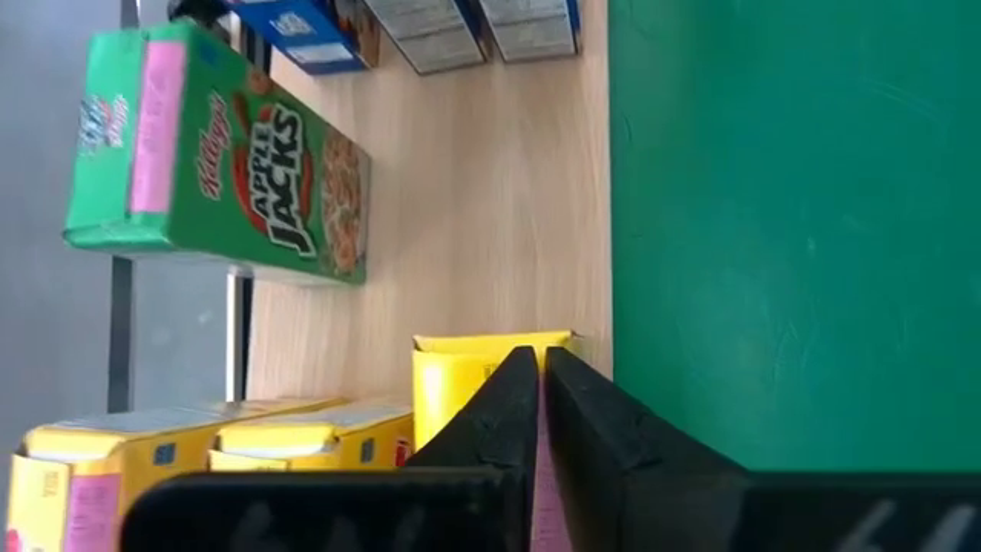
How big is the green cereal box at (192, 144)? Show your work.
Real size ≈ 12.4 cm
Edge pixels: (80, 129), (368, 169)
Apparent size = sqrt((368 - 80)^2 + (169 - 129)^2) = 291 px
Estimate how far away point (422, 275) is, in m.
0.255
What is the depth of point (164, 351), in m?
1.343
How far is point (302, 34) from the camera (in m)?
0.240
